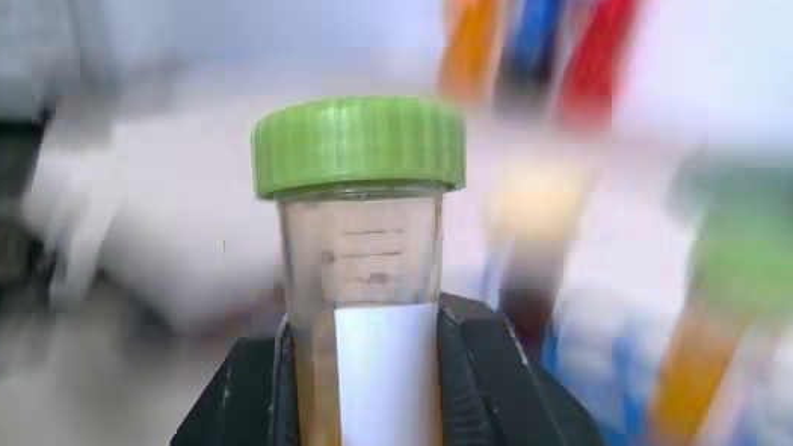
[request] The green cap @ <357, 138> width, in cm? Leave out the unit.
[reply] 1.1
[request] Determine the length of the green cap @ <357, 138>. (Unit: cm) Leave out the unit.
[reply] 3.1
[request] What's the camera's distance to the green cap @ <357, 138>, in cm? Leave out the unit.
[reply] 7.7
